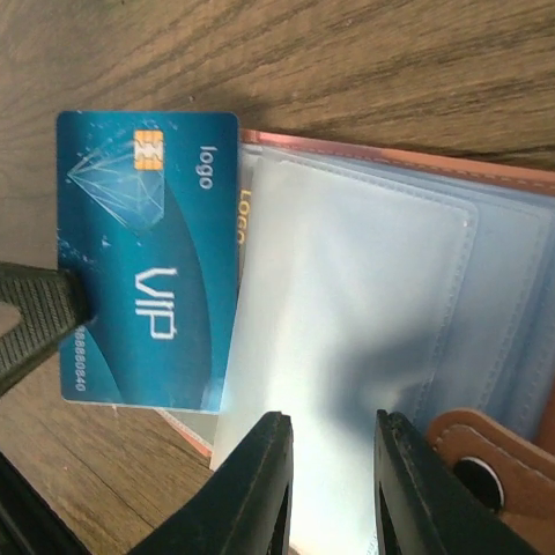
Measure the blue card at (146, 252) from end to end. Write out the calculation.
Real size ≈ 8.3 cm
Opposite edges: (145, 404), (148, 112)
Size in pixels = √((148 − 145)² + (404 − 112)²) = 292 px
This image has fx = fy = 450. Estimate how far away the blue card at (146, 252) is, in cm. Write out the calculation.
Distance = focal length × real size / size in pixels = 450 × 8.3 / 292 = 12.8 cm
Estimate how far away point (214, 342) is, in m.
0.127
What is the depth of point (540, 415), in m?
0.079
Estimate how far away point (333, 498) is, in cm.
10.7
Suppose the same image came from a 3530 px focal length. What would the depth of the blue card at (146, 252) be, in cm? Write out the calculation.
Distance = focal length × real size / size in pixels = 3530 × 8.3 / 292 = 100.3 cm
